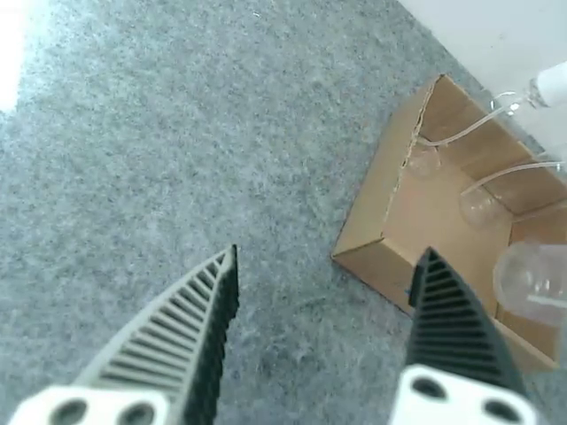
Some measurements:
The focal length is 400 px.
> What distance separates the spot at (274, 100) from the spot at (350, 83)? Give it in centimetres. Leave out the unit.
8.1
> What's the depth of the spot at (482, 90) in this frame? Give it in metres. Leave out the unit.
0.456
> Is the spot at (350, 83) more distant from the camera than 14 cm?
Yep.
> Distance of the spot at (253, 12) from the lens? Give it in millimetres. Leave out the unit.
308
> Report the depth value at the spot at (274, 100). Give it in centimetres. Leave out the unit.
28.7
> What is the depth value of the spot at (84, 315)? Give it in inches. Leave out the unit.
7.7
